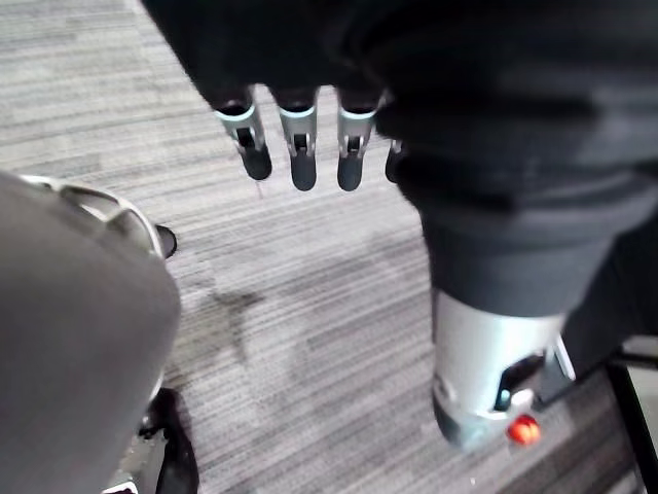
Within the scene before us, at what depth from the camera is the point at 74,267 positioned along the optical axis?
131 mm

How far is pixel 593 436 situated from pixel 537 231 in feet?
3.12

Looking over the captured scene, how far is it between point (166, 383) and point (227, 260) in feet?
0.73

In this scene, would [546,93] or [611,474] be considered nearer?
[546,93]

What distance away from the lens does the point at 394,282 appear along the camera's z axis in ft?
2.13

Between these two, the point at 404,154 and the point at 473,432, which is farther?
the point at 473,432

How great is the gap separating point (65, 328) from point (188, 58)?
105mm

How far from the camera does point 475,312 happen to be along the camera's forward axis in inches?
3.05

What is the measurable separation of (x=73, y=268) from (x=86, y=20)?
2.278 feet

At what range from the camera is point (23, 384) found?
9.5cm

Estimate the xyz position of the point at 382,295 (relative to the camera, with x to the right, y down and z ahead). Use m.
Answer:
(0.093, 0.081, 0.637)

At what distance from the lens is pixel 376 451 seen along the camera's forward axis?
59.2 centimetres

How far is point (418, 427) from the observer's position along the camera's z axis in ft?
2.03

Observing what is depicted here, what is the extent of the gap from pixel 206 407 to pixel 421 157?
1.920ft

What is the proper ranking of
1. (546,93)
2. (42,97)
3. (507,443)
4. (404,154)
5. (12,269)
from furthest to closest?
(507,443), (42,97), (12,269), (404,154), (546,93)

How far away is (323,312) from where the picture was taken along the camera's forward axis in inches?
23.60

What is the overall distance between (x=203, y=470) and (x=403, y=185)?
2.032 feet

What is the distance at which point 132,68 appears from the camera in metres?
0.56

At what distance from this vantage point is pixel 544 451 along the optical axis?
2.202 feet

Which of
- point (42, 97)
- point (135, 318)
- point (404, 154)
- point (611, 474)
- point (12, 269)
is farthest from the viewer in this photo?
point (611, 474)

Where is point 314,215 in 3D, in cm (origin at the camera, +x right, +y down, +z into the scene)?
(-4.7, -8.2, 62.3)

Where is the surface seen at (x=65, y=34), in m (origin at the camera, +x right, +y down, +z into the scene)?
(-0.481, -0.392, 0.539)

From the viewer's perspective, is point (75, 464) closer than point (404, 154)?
No
